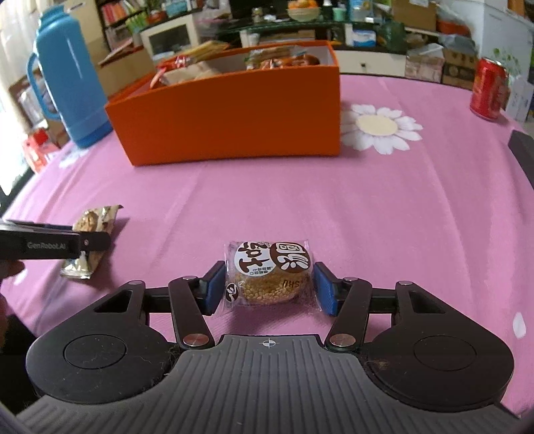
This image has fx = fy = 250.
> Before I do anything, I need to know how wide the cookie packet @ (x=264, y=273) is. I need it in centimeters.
4.3 cm
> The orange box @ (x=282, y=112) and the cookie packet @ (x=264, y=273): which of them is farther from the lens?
The orange box
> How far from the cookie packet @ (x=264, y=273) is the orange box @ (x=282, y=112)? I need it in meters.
0.173 m
